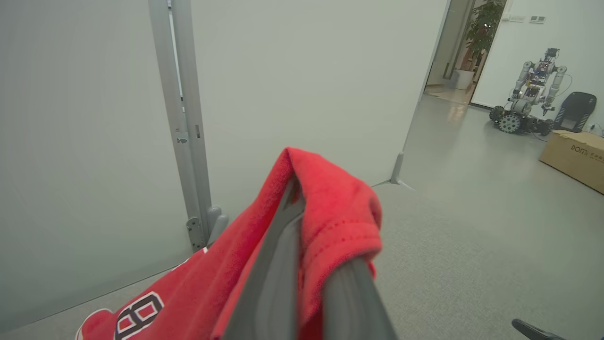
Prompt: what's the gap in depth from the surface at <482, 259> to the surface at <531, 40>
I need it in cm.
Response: 218.7 centimeters

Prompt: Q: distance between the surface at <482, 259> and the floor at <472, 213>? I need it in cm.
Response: 98.1 centimeters

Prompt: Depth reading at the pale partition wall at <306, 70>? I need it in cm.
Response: 67.4 centimeters

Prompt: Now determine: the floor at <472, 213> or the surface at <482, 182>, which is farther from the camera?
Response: The surface at <482, 182>

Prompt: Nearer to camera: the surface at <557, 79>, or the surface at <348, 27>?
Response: The surface at <348, 27>

